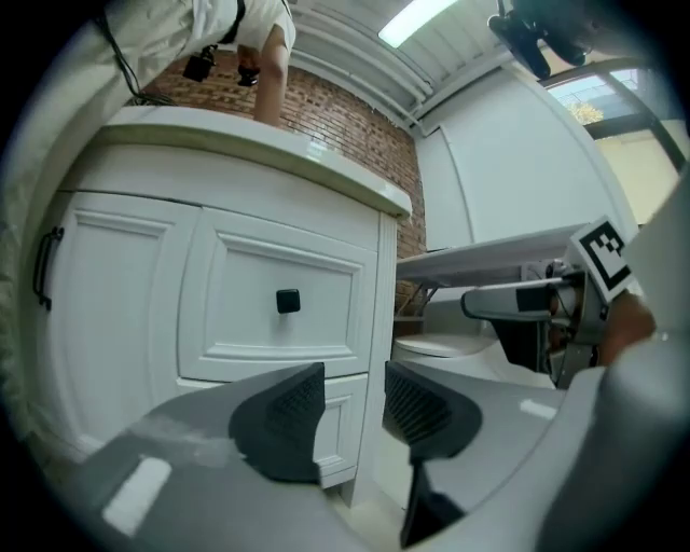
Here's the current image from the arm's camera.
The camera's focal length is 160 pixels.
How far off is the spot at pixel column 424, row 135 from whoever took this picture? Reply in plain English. From the viewpoint of this photo, the spot at pixel column 424, row 135 is 128 centimeters away.
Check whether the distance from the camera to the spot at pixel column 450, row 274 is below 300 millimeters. No.
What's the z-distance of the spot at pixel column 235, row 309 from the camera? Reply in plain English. In camera coordinates, the spot at pixel column 235, row 309 has a depth of 18 centimeters.
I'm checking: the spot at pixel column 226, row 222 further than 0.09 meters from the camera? Yes.
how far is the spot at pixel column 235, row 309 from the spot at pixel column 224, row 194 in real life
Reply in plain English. The real-world distance between the spot at pixel column 224, row 194 and the spot at pixel column 235, row 309 is approximately 16 centimeters.
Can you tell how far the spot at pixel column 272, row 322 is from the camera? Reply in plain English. Along the camera's viewing axis, the spot at pixel column 272, row 322 is 21 centimeters out.
